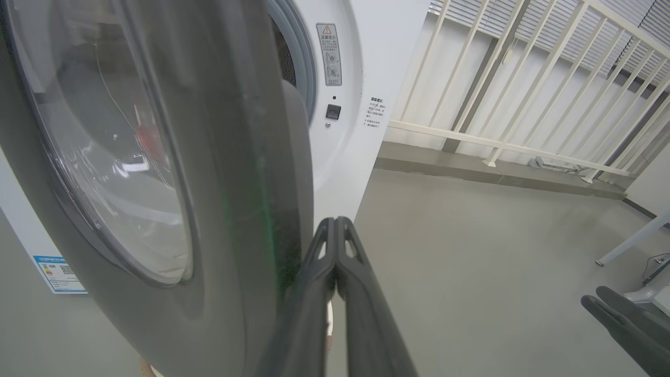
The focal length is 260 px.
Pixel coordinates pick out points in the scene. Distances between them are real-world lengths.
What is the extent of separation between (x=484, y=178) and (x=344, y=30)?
59.91 inches

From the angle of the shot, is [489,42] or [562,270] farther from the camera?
[489,42]

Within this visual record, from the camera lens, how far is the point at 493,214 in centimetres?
121.1

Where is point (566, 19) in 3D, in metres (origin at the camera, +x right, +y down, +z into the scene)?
(1.157, -0.831, 1.196)

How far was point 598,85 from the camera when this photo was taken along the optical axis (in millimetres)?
1491

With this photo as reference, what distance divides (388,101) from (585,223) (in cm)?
164.5

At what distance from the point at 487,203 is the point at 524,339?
75.6 cm

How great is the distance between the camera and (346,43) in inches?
13.77

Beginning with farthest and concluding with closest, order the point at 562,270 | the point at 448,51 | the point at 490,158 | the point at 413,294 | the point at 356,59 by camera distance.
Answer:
the point at 490,158 → the point at 448,51 → the point at 562,270 → the point at 413,294 → the point at 356,59

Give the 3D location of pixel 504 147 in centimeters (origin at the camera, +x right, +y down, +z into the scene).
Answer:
(105.9, -23.5, 157.5)

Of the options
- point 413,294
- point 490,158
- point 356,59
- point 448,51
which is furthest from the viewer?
point 490,158

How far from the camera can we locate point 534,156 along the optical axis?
5.765ft

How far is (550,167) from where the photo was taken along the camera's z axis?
182.1 cm

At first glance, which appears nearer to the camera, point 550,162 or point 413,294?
point 413,294

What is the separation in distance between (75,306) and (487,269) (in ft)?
3.734

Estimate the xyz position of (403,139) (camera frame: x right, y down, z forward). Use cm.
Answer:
(42.9, -28.4, 160.5)

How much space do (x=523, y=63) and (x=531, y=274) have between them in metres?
1.119

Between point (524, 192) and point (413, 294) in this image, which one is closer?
point (413, 294)

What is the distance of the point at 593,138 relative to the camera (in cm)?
174.1

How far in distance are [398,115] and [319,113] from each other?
1103mm

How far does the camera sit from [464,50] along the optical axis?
50.01 inches

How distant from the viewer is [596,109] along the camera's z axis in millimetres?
1607

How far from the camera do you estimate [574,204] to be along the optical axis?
1551 millimetres
